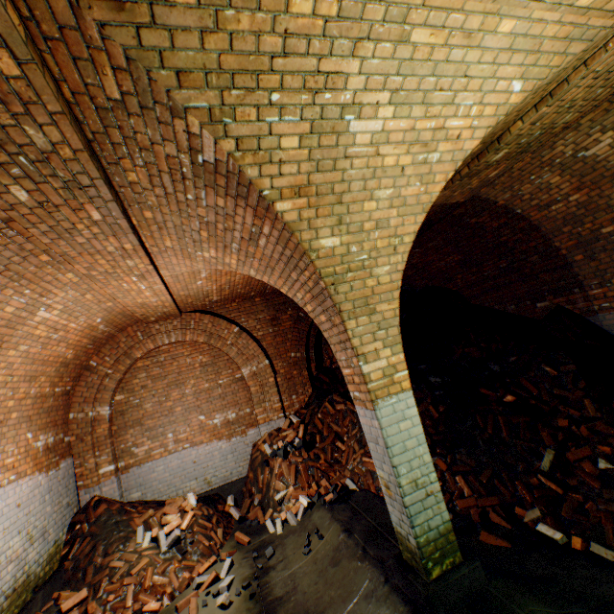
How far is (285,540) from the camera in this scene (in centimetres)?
508

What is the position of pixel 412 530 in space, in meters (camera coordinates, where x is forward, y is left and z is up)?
(2.88, -0.99, -2.09)

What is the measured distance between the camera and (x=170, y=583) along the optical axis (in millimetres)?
4848

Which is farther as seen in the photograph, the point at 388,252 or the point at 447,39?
the point at 388,252

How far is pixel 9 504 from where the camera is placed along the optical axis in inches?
175

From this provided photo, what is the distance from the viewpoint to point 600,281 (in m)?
5.20

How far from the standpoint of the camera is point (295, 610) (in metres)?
3.64

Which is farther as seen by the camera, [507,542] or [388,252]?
[507,542]

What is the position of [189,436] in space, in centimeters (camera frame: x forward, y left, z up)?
(746, 285, -316)

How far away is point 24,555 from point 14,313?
3.68m

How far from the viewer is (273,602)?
388 centimetres

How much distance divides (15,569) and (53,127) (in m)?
5.93

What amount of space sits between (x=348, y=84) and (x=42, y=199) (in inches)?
99.3

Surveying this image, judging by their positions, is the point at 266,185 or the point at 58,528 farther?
the point at 58,528

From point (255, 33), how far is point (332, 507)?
596 centimetres

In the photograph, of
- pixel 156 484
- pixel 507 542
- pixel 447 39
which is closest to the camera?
pixel 447 39

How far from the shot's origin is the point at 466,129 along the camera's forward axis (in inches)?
109

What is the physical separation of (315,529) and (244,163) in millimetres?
5328

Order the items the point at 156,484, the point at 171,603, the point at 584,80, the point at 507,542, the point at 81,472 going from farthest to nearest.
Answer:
the point at 156,484 → the point at 81,472 → the point at 171,603 → the point at 507,542 → the point at 584,80

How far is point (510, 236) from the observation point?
592 centimetres

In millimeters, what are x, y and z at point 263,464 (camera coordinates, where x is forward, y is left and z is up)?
(6832, 971, -3512)

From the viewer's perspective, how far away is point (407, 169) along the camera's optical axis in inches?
110

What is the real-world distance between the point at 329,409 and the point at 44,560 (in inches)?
216
